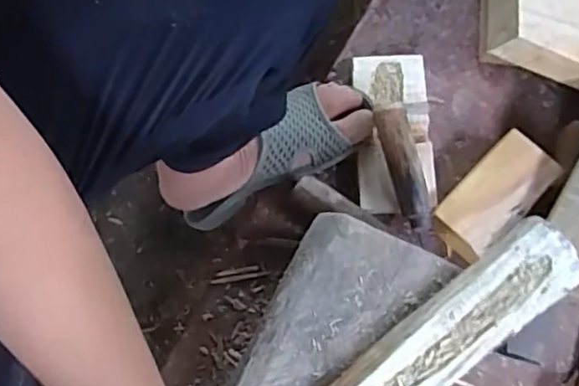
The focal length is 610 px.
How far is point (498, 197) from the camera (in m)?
0.602
